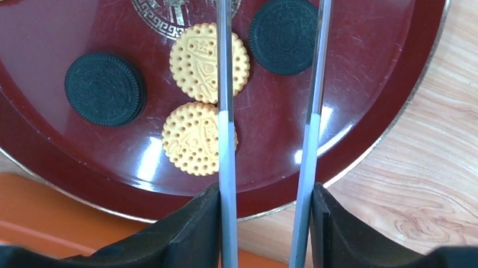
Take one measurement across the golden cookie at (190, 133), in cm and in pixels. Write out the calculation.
True size ~ 4.6 cm
Edge pixels: (190, 103), (190, 173)
Apparent size = 173 - 103 = 70 px
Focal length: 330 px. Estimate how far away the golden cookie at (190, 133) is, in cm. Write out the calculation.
Depth = focal length * true size / apparent size = 330 * 4.6 / 70 = 21.7 cm
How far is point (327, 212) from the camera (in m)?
0.106
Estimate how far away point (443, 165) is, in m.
0.235
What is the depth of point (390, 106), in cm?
20.4
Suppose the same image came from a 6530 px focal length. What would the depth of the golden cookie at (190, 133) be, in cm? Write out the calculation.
Depth = focal length * true size / apparent size = 6530 * 4.6 / 70 = 429.1 cm
